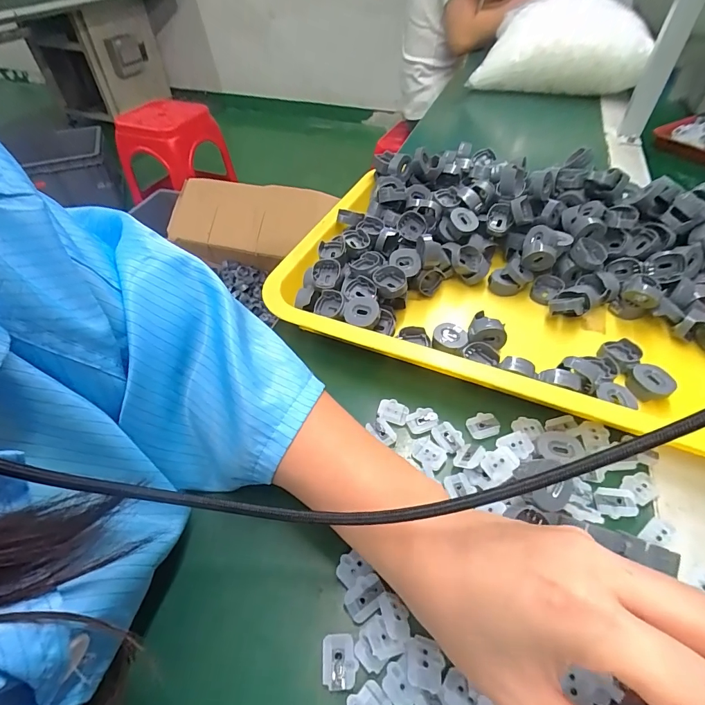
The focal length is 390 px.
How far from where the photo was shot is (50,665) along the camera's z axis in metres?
0.14

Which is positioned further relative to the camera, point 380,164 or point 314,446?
point 380,164

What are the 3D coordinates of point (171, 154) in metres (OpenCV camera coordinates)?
(-0.755, -0.824, 1.644)

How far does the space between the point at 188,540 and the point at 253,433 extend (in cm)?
7.7

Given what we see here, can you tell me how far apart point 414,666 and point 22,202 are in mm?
268

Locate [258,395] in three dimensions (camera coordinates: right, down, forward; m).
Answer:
(-0.052, 0.024, 0.219)

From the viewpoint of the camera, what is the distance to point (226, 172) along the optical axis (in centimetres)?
184.4

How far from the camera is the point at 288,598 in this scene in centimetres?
21.2

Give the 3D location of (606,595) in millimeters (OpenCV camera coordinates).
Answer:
(83, 79, 129)

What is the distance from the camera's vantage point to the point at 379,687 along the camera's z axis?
0.18 metres

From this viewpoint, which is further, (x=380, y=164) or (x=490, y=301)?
(x=380, y=164)

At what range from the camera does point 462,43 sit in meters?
1.04

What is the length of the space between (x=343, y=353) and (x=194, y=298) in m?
0.13

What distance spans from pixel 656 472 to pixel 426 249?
0.23 meters

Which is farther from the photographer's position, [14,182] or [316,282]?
[316,282]

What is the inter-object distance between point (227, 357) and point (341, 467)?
88 millimetres

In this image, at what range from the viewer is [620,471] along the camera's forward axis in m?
0.25

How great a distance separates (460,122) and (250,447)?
33.84 inches

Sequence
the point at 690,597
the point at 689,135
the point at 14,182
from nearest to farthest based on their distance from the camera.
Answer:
the point at 690,597 → the point at 14,182 → the point at 689,135

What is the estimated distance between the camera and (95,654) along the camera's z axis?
167mm

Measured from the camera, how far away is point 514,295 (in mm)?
364

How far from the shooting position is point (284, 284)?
34.6 centimetres

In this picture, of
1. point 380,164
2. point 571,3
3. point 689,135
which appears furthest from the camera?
point 571,3
